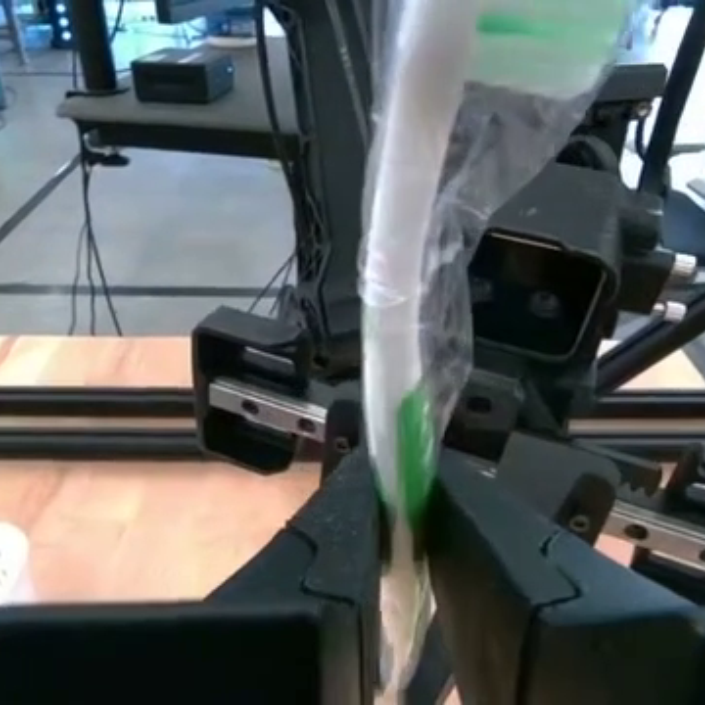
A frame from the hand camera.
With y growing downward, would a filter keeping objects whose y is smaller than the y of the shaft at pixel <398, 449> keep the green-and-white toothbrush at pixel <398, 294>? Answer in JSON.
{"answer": "yes"}
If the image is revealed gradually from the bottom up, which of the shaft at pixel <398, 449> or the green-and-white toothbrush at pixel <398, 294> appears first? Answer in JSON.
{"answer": "the shaft"}
